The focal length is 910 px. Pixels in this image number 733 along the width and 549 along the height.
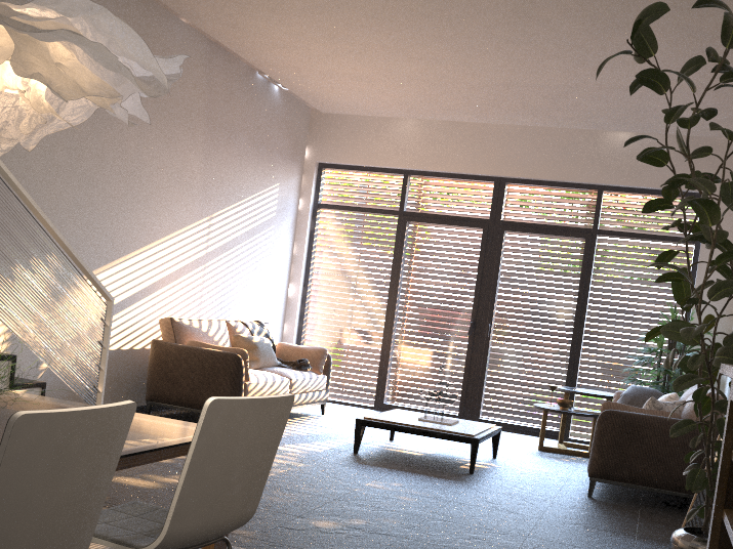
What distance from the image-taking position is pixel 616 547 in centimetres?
519

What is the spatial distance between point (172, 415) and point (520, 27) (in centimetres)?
452

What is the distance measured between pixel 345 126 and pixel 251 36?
315cm

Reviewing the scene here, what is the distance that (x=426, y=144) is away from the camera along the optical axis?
35.5ft

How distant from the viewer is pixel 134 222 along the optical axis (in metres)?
7.92

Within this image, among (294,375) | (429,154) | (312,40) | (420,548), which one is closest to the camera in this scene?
(420,548)

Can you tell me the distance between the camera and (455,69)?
8.26m

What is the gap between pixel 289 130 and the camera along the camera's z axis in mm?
10780

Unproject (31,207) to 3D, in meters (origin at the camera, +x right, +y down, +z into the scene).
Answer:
(-1.91, -0.38, 5.25)

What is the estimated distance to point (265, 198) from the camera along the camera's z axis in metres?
10.3

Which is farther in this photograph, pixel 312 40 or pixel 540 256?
pixel 540 256

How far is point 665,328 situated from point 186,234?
5.80 metres

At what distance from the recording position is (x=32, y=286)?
5291 mm

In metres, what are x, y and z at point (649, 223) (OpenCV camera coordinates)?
(3.15, -0.56, 10.13)

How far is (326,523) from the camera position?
491 cm

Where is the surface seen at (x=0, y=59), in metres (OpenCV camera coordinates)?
(-0.93, -0.54, 2.38)

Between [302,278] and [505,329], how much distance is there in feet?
8.46

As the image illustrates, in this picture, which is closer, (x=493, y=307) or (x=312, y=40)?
(x=312, y=40)

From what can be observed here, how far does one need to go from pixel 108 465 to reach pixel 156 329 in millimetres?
6418

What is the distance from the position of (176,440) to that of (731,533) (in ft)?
6.17

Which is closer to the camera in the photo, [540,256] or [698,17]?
[698,17]

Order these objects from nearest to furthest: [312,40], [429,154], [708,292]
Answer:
[708,292], [312,40], [429,154]

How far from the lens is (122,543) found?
2.51 meters
